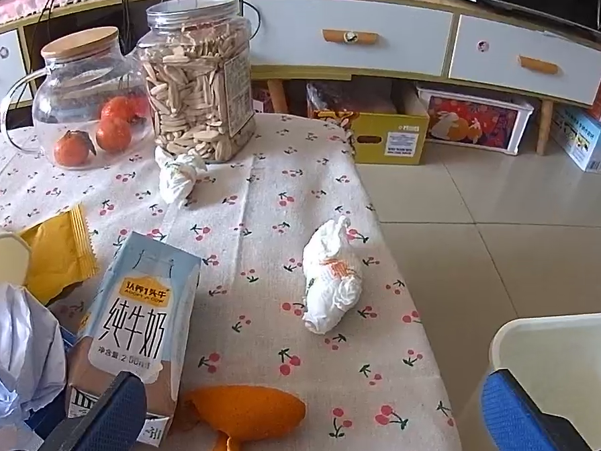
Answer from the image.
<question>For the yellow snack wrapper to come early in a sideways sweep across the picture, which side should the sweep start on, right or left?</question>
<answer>Left.</answer>
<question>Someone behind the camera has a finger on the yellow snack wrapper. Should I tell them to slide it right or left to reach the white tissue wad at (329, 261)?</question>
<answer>Right.</answer>
